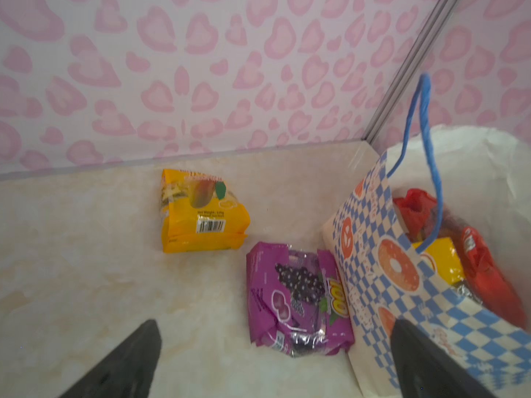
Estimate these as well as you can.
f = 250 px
(1) Suppose the yellow packet located at (x=202, y=211) stays put and the gripper edges left from the camera's view. Does the gap between them shrink?
Solution: yes
(2) Turned a quarter turn clockwise, would the yellow packet located at (x=202, y=211) sit above the purple pouch in the picture?
Solution: yes
(3) With a gradient filter shading the upper part of the frame, which of the yellow packet located at (x=202, y=211) or the purple pouch receives heavier shading?
Solution: the yellow packet
